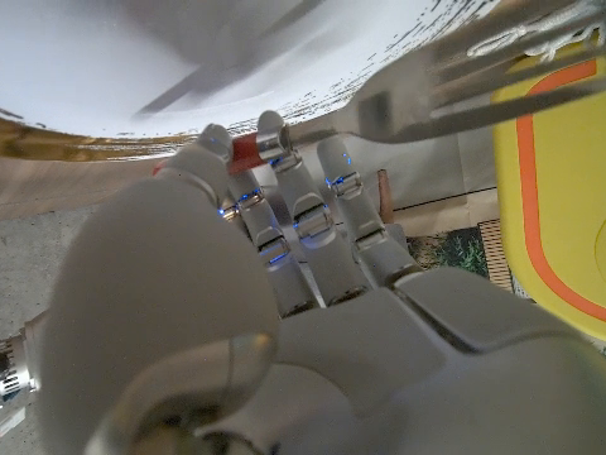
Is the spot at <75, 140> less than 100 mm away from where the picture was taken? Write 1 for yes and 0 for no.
0
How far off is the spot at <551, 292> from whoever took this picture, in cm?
34.6 cm
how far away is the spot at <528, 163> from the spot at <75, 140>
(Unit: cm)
42.5 cm
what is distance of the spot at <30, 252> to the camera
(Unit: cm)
54.2 cm
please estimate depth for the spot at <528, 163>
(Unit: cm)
33.8 cm
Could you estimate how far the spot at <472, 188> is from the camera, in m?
0.519 m
